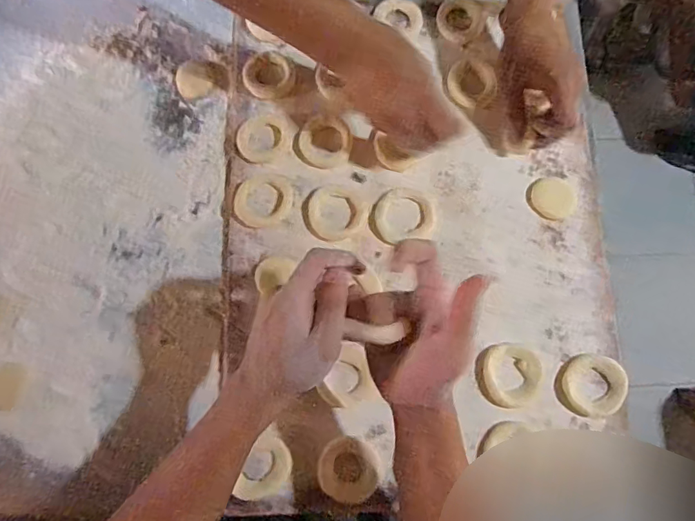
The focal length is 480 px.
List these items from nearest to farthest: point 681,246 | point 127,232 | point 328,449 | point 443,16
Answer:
point 328,449 → point 127,232 → point 443,16 → point 681,246

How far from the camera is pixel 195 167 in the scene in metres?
0.570

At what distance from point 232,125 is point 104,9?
0.227 metres

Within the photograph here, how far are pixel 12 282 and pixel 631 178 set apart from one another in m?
1.953

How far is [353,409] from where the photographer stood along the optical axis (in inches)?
19.92

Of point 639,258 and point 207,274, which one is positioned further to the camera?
point 639,258

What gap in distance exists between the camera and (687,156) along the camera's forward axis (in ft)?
5.314

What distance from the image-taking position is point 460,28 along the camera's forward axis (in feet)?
2.003

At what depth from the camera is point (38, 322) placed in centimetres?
51.9

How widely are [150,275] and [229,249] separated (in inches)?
3.66

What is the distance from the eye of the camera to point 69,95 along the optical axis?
580 millimetres

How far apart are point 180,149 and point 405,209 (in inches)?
10.99

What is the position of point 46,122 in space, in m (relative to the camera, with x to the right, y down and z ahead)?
(-0.362, -0.166, 0.574)

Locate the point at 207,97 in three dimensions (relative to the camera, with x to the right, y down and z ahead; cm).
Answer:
(-17.3, -20.2, 59.2)

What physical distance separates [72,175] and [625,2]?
1.728m

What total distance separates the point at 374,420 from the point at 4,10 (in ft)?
2.221

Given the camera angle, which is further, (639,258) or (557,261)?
(639,258)

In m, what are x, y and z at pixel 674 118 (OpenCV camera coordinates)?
(1.098, -0.476, 1.607)

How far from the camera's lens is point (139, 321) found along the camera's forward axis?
1.726 feet

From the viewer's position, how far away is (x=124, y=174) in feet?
1.866

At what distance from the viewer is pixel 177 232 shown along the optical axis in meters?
0.548

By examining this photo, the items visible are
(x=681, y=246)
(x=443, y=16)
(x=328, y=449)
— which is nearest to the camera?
(x=328, y=449)

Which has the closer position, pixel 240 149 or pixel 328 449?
pixel 328 449
